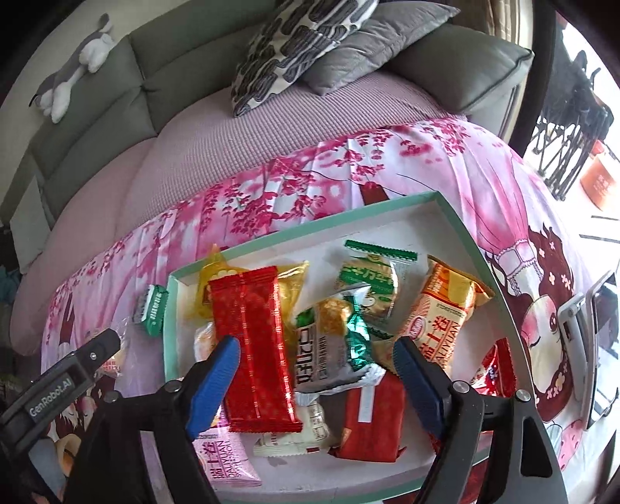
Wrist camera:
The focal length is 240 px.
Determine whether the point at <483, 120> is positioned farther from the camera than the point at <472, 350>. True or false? true
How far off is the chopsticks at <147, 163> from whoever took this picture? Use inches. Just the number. not visible
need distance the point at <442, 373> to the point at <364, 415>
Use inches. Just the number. 3.3
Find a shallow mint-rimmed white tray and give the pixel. <391, 221>
